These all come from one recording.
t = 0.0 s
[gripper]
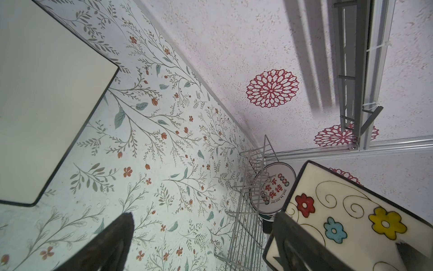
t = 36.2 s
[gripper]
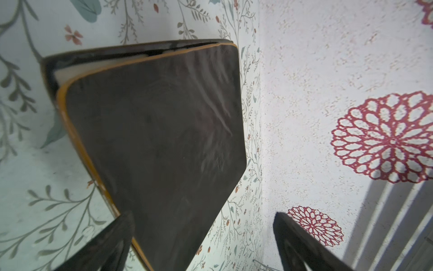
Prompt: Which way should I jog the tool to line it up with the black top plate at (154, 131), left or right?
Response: left

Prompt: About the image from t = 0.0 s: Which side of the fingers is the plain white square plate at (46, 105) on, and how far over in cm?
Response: 20.6 to the left

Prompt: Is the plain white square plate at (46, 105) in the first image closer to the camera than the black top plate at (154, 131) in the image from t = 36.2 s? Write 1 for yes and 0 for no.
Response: 0

